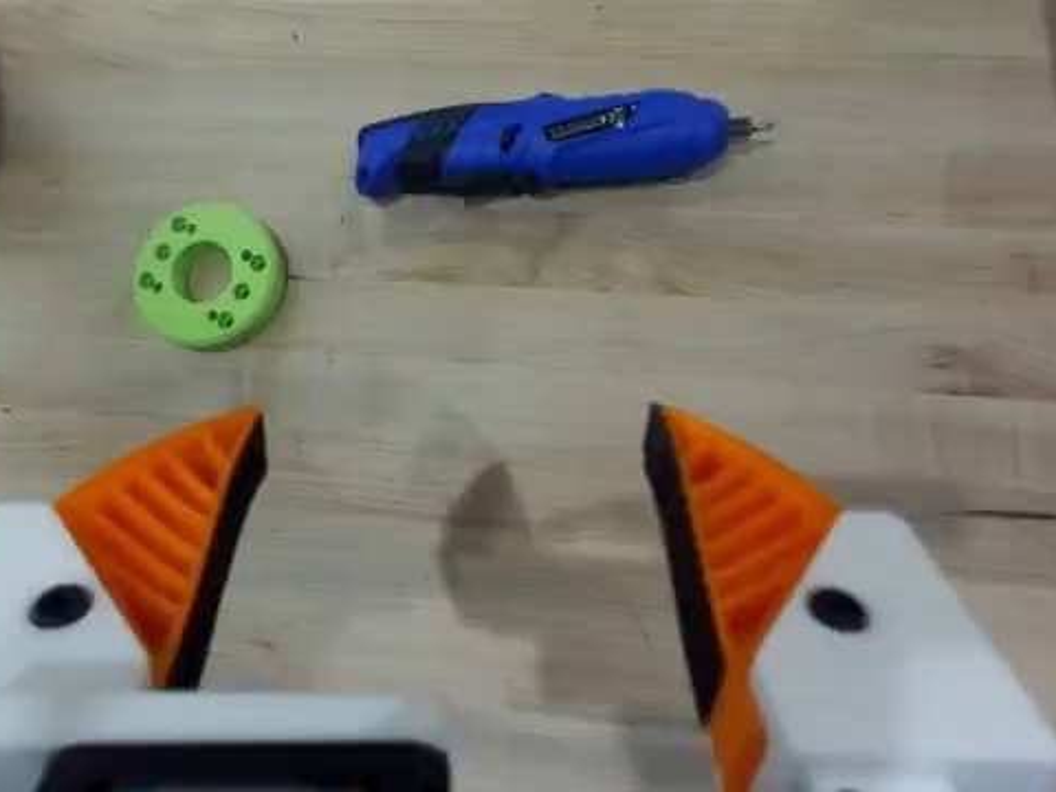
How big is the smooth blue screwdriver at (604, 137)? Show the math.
Real size ≈ 22.7 cm
Endpoints: (357, 161), (755, 123)
Apparent size = √((755 - 357)² + (161 - 123)²) = 400 px
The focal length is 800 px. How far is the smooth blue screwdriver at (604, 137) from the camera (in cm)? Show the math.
Distance from the camera = focal length × real size / apparent size = 800 × 22.7 / 400 = 45.4 cm
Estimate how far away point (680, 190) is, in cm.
45.8
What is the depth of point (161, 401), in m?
0.482
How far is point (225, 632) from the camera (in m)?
0.450
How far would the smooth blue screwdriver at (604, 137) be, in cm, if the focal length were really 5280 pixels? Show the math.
Distance from the camera = focal length × real size / apparent size = 5280 × 22.7 / 400 = 299.6 cm
